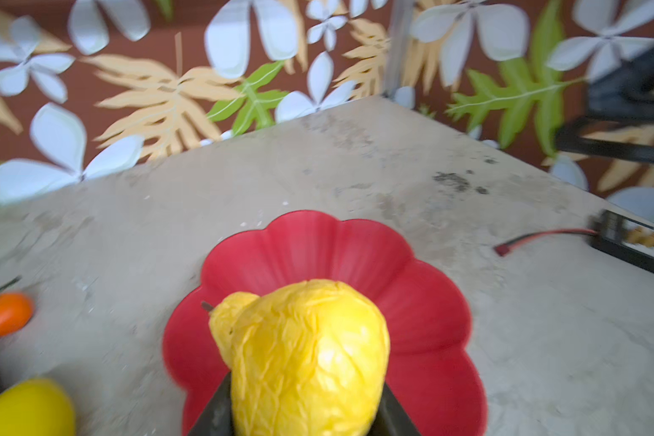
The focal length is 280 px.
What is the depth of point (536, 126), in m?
0.537
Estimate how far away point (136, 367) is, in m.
0.261
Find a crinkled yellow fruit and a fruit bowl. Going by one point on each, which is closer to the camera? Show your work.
Crinkled yellow fruit: pixel (302, 340), depth: about 7.0 cm
Fruit bowl: pixel (308, 245), depth: about 33.0 cm
Depths: 7.0 < 33.0
Closer to the camera: crinkled yellow fruit
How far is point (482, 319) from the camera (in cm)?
29.5
